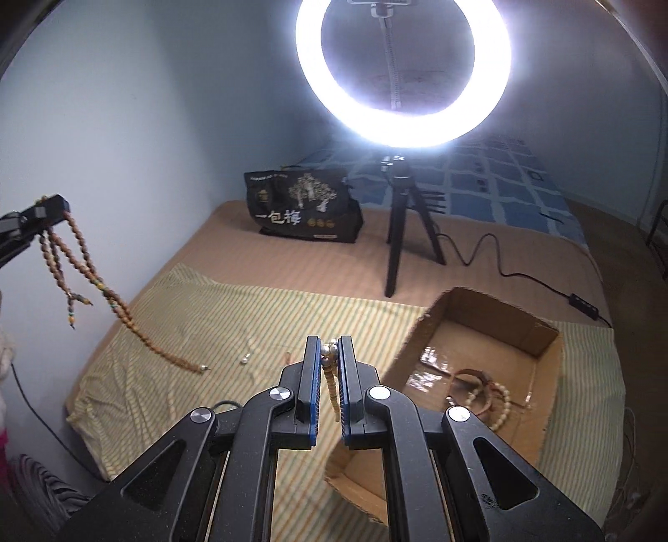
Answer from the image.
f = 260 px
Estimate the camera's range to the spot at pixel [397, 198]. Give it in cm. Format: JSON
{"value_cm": 33.0}
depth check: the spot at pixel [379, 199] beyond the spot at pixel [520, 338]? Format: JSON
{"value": true}
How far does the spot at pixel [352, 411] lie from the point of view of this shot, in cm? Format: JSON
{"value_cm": 7.1}
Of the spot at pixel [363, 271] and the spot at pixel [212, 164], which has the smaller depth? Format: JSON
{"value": "spot at pixel [363, 271]"}
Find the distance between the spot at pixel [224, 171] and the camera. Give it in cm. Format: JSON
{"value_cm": 69.2}
